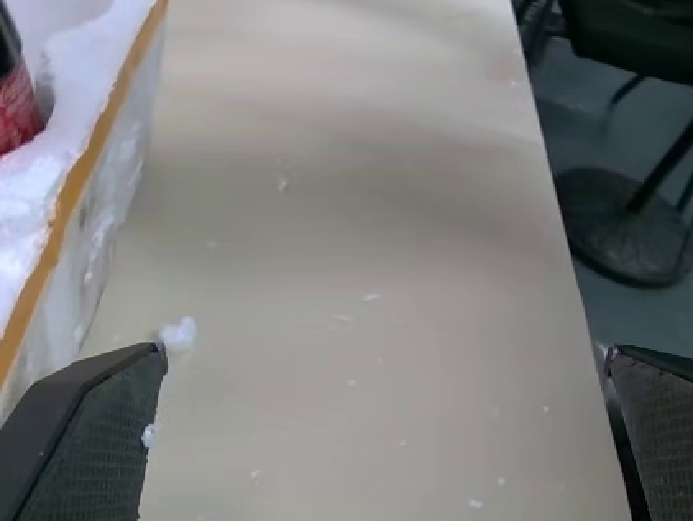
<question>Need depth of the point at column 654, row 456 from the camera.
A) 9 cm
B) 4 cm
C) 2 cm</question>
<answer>A) 9 cm</answer>
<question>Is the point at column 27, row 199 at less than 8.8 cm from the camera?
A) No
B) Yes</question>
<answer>A) No</answer>
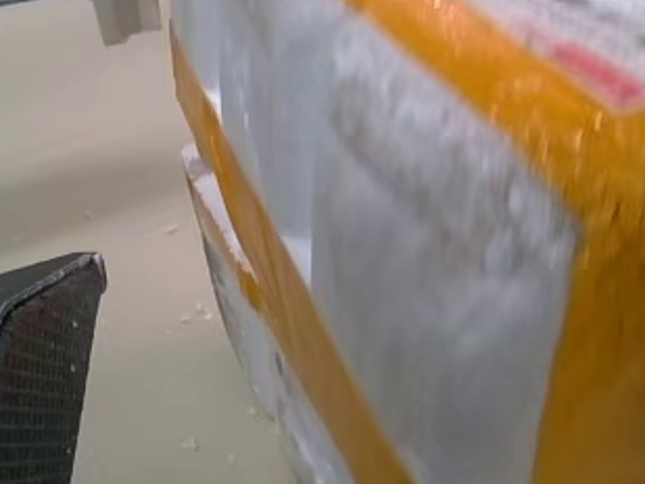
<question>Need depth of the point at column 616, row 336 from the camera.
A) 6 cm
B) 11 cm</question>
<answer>B) 11 cm</answer>
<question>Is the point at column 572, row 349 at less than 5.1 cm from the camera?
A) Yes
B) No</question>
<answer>B) No</answer>
